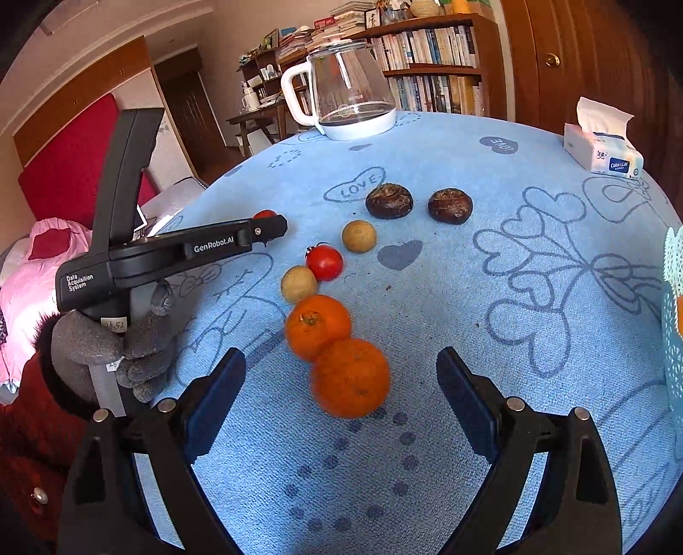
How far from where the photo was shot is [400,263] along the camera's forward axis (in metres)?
0.192

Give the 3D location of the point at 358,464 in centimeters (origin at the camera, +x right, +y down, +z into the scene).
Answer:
(0.9, 8.9, 10.4)

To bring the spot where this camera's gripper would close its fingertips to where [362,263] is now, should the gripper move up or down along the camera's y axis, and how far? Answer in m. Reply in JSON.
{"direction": "up", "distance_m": 0.049}

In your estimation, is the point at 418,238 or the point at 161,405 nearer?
the point at 161,405

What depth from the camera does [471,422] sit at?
7.2 centimetres

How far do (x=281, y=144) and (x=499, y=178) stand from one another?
0.412 m

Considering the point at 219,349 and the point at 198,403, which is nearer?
the point at 198,403

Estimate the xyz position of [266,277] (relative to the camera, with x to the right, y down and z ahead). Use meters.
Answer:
(-0.062, -0.002, 0.219)

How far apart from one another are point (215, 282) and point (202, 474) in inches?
6.74

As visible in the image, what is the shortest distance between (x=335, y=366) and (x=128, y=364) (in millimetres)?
138

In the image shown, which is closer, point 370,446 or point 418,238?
point 370,446

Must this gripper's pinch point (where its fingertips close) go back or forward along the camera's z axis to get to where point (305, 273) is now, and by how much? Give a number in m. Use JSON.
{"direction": "forward", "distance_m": 0.050}

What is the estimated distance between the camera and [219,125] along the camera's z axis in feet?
12.989

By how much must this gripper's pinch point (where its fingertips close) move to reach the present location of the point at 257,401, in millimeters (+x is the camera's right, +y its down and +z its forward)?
(-49, 35, 9)

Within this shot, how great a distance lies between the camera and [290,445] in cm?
11.6

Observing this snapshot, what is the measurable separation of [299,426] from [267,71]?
282.3cm

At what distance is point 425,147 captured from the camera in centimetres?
32.3

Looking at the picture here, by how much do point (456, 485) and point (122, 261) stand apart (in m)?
0.190

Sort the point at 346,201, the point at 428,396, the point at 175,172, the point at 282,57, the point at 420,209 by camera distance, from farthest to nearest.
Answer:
the point at 175,172 > the point at 282,57 > the point at 346,201 > the point at 420,209 > the point at 428,396

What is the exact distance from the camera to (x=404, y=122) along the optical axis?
42.6 centimetres

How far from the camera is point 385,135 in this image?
0.385 meters

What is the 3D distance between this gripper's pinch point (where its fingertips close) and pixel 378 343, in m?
0.032

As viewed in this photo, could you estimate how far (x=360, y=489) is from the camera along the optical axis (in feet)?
0.308

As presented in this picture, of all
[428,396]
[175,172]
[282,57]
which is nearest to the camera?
[428,396]

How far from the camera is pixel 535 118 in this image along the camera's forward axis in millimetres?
776

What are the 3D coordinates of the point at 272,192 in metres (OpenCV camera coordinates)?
(-0.089, -0.116, 0.331)

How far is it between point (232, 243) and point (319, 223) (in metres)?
0.125
